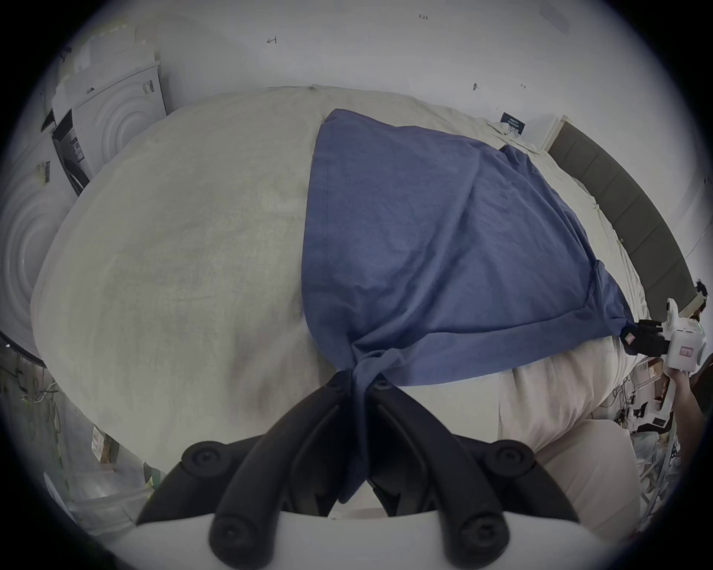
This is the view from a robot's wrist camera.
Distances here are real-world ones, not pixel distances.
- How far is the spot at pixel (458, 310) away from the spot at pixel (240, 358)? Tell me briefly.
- Just about 164 mm.
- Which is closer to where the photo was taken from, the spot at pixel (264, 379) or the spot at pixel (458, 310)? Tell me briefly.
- Going with the spot at pixel (264, 379).
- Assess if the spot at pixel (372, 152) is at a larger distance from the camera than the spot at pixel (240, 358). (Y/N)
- Y
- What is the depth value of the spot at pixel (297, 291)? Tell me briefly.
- Maybe 150 mm.
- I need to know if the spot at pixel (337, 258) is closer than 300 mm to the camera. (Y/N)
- Y
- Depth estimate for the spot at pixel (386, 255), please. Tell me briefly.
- Looks like 171 mm.
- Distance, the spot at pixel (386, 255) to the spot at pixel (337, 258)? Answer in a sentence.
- That's roughly 40 mm.
